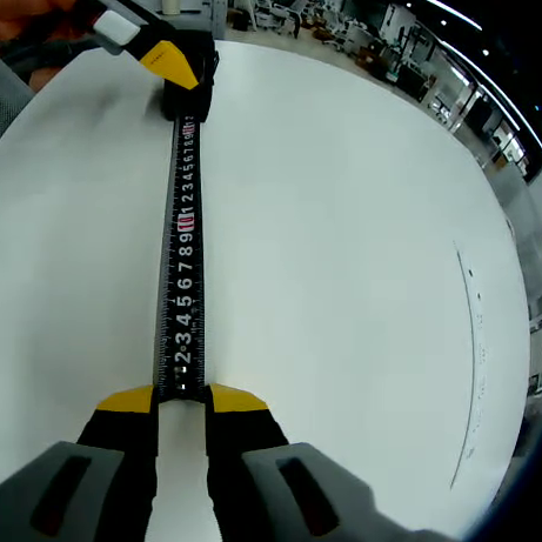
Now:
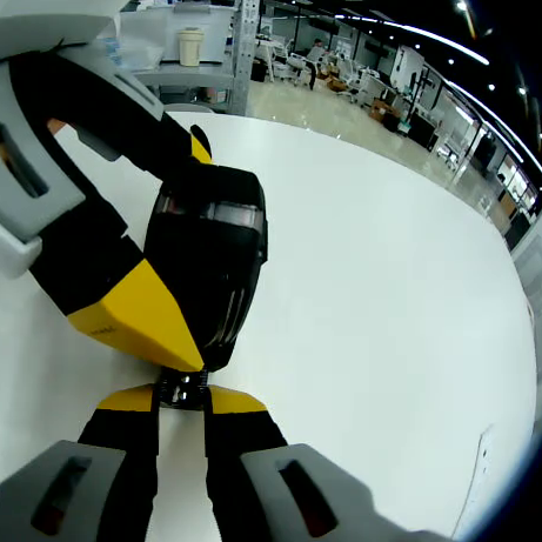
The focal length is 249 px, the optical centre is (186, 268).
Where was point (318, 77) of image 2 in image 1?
[302, 26]
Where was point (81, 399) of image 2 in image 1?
[118, 144]
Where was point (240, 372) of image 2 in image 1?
[216, 125]
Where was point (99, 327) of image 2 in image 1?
[149, 56]
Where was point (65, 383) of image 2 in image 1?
[107, 140]
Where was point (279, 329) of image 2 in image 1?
[238, 113]
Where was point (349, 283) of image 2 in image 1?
[287, 104]
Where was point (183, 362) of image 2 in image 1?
[182, 74]
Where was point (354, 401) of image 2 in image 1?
[300, 149]
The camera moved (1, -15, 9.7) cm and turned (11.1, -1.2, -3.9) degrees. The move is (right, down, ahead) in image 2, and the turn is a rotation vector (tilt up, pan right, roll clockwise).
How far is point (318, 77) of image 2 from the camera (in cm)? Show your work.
In image 1: (302, 26)
Lens distortion: too large to triangulate
Depth by eye: about 332.5 cm
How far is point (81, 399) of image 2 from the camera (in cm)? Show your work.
In image 1: (118, 144)
Lens distortion: too large to triangulate
Depth by eye: about 11.9 cm
